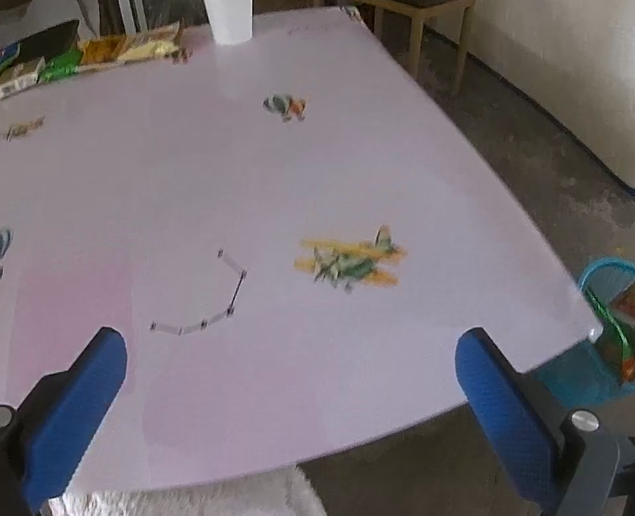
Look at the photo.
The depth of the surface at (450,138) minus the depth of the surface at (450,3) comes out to -53 cm.
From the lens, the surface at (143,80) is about 41 cm away.
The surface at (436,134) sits 34 cm from the camera.
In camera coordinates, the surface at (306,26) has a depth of 51 cm.
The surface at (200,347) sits 22 cm from the camera.
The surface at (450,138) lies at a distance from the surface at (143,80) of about 35 cm.
